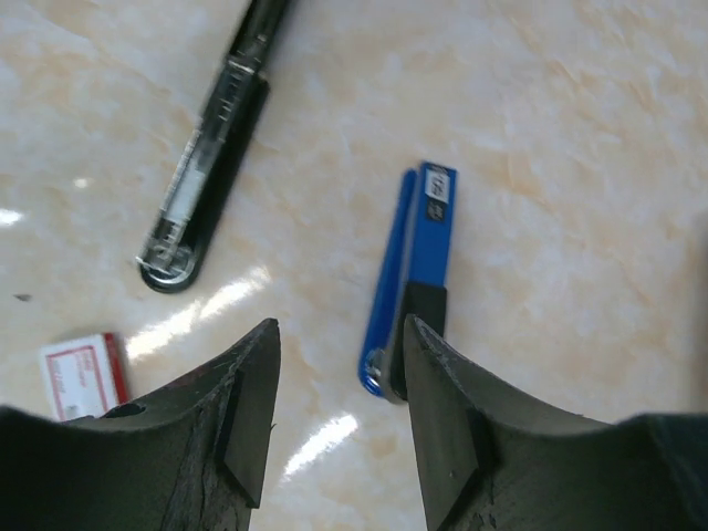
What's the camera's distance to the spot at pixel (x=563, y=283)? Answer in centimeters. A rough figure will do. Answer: About 31 cm from the camera.
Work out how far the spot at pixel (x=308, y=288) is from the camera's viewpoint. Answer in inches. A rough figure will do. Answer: Its depth is about 11 in.
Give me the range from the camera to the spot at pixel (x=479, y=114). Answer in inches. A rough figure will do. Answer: The spot at pixel (x=479, y=114) sits about 12 in away.
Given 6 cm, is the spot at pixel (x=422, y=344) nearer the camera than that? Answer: no
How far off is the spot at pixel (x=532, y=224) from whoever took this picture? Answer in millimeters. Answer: The depth is 310 mm.
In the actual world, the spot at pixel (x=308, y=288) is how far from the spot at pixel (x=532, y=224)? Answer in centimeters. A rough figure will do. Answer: 17 cm
